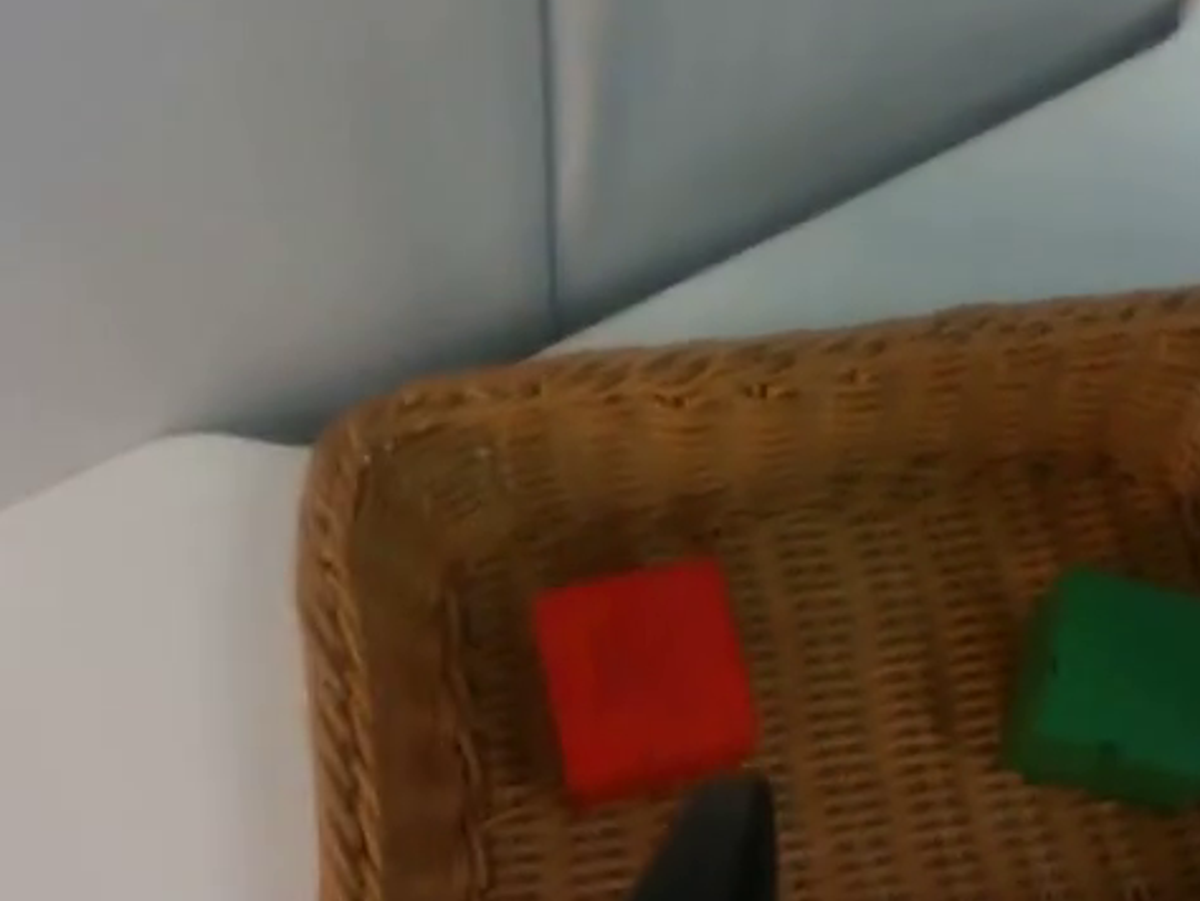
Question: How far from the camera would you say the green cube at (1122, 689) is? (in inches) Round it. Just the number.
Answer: 16

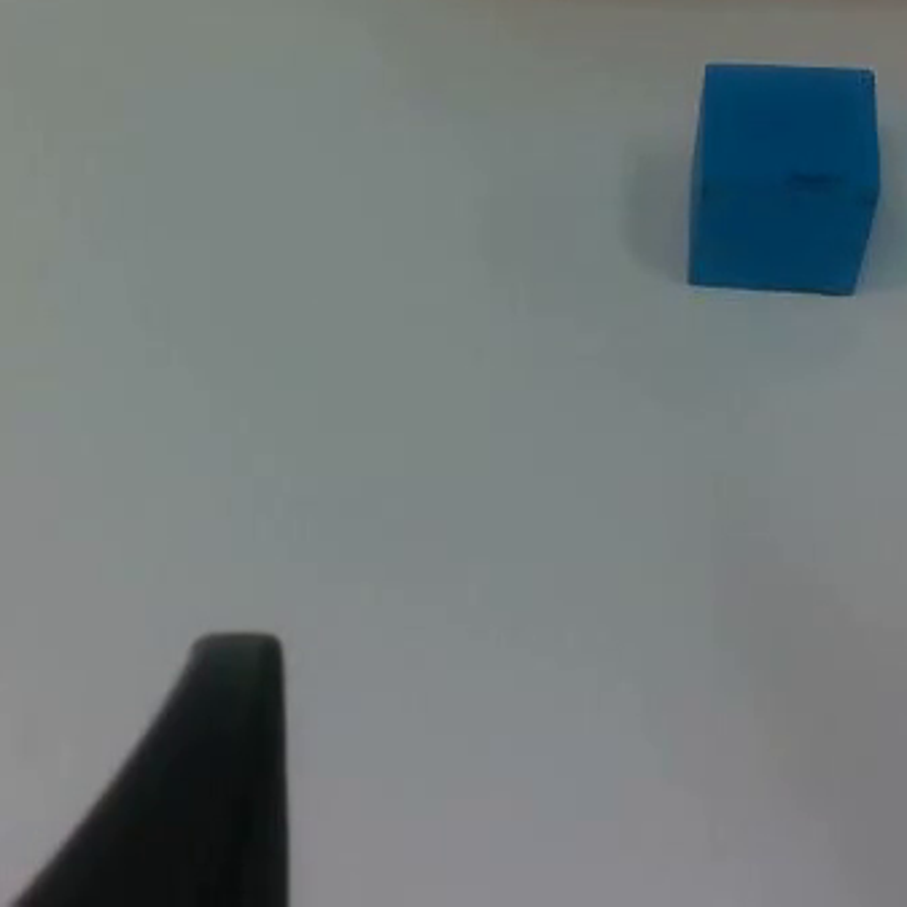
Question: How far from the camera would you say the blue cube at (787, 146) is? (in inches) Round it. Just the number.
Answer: 19

